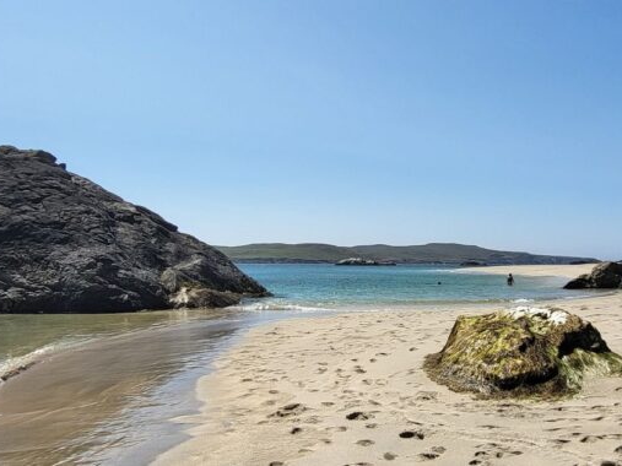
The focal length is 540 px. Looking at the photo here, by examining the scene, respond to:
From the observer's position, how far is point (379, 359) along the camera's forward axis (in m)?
11.3

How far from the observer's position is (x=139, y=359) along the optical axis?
14001 mm

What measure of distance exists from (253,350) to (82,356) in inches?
179

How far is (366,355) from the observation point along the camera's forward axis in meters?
12.1

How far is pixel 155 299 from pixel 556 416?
87.2ft

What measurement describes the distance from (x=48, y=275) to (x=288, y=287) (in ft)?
81.8

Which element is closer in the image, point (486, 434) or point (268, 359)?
point (486, 434)

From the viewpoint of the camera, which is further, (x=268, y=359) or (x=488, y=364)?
(x=268, y=359)

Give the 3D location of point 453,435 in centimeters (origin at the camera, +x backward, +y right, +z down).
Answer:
(-635, 169, 241)

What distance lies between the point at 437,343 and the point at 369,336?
9.41 feet

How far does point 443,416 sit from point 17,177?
3423 centimetres

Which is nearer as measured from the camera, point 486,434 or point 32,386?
point 486,434

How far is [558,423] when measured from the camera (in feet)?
21.2

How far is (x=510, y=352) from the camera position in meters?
8.35

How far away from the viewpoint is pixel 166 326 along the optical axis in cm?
2157

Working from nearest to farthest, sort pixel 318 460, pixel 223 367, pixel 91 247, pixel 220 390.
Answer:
pixel 318 460 → pixel 220 390 → pixel 223 367 → pixel 91 247

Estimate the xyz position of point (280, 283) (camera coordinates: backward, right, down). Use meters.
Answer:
(-58.88, -3.25, 5.50)

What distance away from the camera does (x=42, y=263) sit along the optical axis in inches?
1177

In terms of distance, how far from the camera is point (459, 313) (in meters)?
21.5

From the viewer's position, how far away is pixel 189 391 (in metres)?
10.1

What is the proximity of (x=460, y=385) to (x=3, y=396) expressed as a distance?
8366mm

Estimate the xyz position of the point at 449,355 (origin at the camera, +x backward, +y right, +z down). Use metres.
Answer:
(-9.61, 2.50, 2.20)

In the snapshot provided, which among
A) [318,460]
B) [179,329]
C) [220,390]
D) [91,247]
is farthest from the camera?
[91,247]
